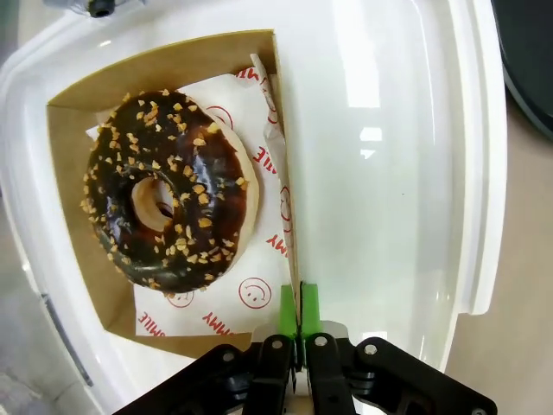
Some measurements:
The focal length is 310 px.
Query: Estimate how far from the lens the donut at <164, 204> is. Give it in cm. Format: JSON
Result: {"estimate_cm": 14.1}
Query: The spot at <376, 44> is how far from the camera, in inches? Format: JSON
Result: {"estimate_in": 4.7}
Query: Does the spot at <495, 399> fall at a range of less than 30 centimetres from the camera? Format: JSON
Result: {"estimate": true}
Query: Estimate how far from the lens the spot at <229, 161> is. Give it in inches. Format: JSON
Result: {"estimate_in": 4.6}
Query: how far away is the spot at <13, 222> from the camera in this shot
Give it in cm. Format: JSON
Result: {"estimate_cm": 18.0}
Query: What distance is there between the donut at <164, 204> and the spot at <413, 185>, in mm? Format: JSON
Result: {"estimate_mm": 116}
